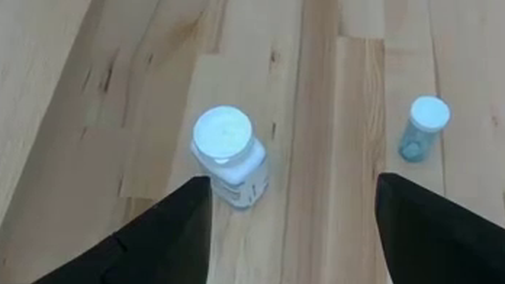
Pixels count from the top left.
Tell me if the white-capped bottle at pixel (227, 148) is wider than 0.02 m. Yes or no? Yes.
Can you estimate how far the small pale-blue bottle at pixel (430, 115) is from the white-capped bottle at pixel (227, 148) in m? 0.144 m.
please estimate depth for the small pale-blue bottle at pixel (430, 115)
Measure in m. 0.327 m.
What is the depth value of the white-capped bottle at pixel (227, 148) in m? 0.303 m.
